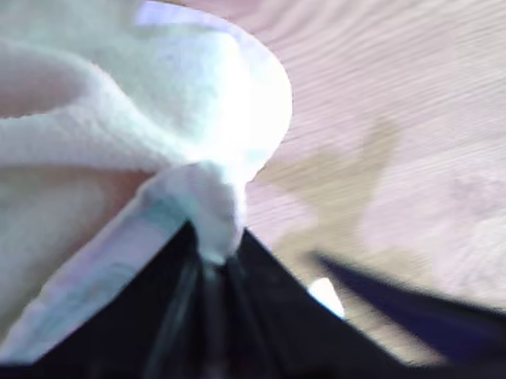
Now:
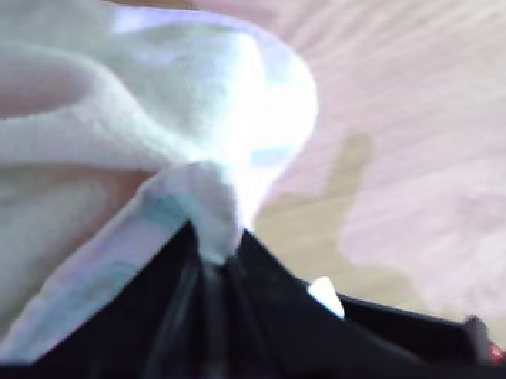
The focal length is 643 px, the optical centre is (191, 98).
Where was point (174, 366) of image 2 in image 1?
on the gripper
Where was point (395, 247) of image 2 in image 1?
[387, 232]
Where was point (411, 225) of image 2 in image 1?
[404, 210]
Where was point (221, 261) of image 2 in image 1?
on the gripper
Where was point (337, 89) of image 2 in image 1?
[326, 72]
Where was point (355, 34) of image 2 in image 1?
[345, 17]
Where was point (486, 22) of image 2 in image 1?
[480, 2]
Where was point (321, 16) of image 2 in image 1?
out of view
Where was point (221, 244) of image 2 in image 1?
on the gripper
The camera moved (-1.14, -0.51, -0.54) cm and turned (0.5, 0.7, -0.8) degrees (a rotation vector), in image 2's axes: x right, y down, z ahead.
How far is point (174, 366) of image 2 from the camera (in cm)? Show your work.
Same point in image 1: it moves with the camera, so can't triangulate
Depth by eye: about 9.4 cm
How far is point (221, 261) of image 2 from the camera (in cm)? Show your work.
Same point in image 1: it moves with the camera, so can't triangulate
Depth by eye: about 11.5 cm
